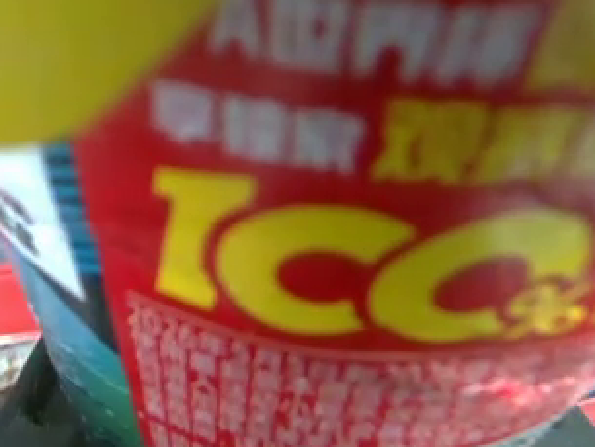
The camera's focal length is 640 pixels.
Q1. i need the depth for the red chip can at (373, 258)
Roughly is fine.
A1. From the viewpoint of this photo, the red chip can at (373, 258) is 0.04 m away.

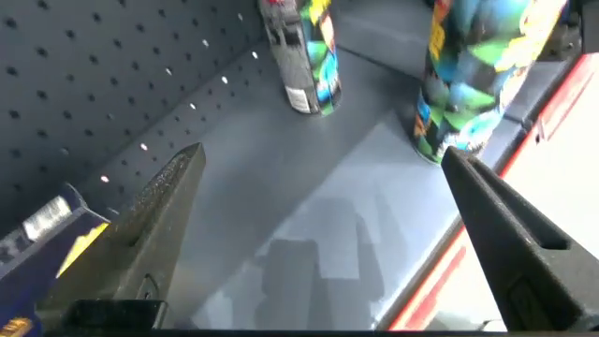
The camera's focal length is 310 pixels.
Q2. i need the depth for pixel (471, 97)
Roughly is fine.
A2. From the viewpoint of this photo, pixel (471, 97) is 0.23 m away.

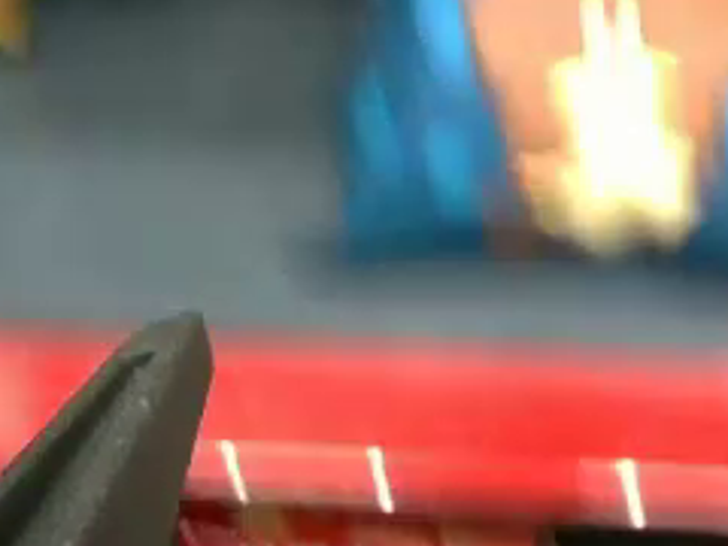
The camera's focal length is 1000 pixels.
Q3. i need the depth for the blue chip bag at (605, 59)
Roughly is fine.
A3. From the viewpoint of this photo, the blue chip bag at (605, 59) is 0.27 m away.

